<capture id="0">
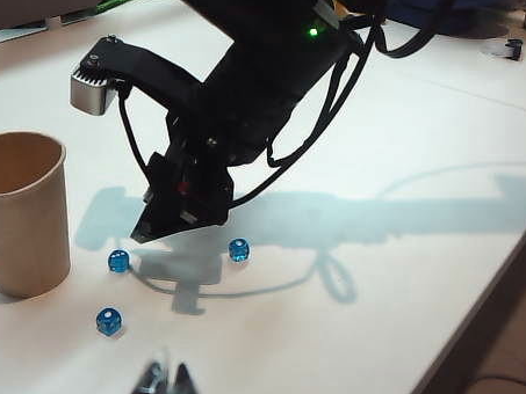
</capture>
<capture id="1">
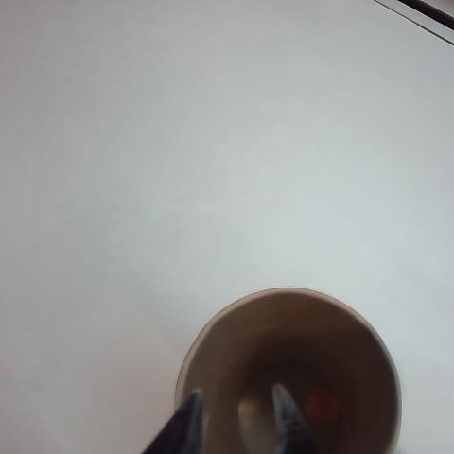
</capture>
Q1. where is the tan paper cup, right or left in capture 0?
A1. left

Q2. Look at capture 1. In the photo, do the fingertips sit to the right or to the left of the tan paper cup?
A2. left

